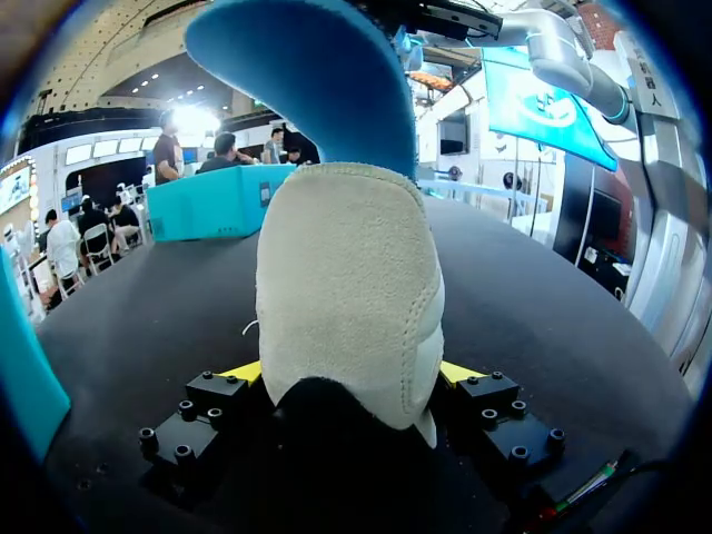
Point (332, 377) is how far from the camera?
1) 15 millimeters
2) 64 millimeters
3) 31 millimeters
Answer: 2) 64 millimeters
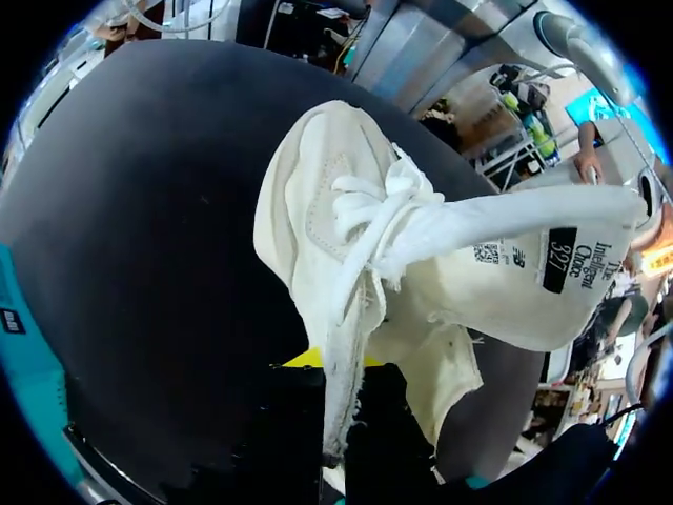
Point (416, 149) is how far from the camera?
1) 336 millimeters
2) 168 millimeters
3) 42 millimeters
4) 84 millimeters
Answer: 1) 336 millimeters
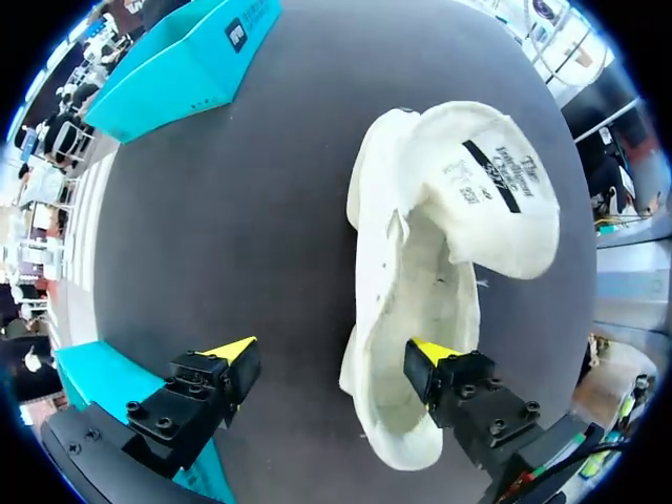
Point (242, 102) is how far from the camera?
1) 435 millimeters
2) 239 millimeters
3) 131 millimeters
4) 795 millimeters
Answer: 2) 239 millimeters
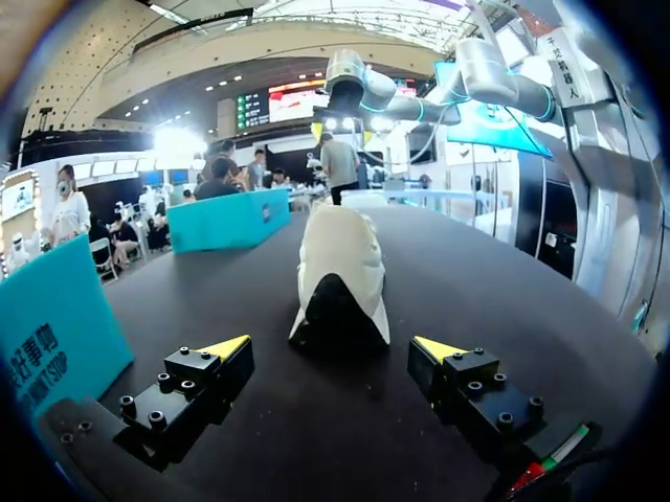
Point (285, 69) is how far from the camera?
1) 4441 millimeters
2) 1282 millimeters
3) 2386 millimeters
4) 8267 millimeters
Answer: 1) 4441 millimeters
